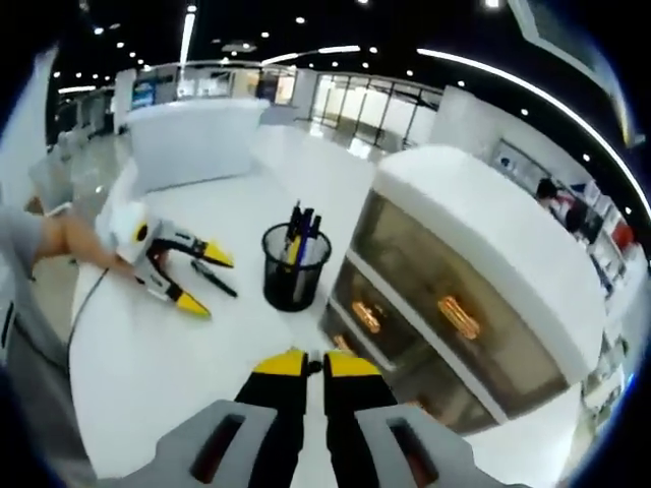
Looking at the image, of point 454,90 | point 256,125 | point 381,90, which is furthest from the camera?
point 381,90

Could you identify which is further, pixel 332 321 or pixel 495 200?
pixel 332 321

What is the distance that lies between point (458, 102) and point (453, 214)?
4.921m

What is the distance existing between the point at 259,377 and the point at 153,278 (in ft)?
0.819

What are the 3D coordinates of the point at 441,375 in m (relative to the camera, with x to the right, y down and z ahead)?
(0.099, 0.100, 0.132)

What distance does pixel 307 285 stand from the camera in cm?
27.5

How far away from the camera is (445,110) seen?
3159 mm

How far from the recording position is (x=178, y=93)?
11.855 ft

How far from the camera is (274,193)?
56.8 cm

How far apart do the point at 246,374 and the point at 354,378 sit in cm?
19.5

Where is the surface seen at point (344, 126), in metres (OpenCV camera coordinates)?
(0.675, -3.412, 5.129)

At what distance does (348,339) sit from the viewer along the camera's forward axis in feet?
0.752

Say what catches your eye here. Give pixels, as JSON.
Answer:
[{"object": "black mesh cup", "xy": [295, 266]}]

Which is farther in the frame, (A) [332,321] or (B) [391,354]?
(A) [332,321]

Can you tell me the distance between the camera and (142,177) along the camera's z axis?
0.416 meters

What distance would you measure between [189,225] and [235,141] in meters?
0.279

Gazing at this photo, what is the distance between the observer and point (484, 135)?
283.4 centimetres

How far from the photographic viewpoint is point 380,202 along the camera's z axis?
0.506ft
